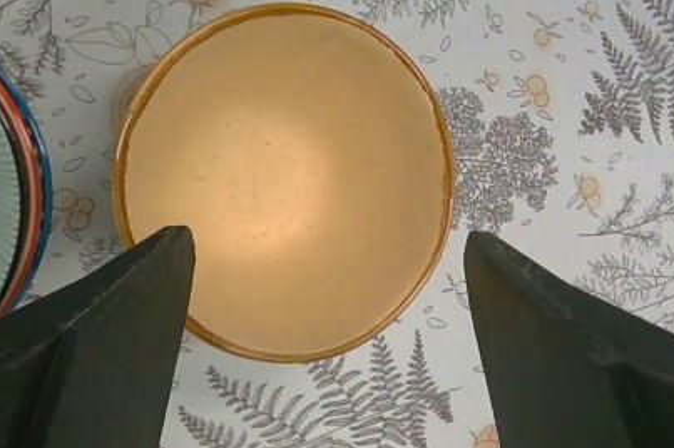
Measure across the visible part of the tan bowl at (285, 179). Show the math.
Actual span ≈ 11.0 cm
Opposite edges: (186, 40), (393, 319)
Apparent span = √((393 - 186)² + (319 - 40)²) = 347 px
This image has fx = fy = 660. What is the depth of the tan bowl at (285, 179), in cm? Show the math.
Distance = focal length · actual span / apparent span = 660 · 11.0 / 347 = 20.9 cm
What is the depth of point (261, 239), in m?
0.20
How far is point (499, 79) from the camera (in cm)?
31.4
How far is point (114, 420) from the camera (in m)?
0.10
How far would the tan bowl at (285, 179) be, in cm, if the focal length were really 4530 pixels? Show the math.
Distance = focal length · actual span / apparent span = 4530 · 11.0 / 347 = 143.6 cm
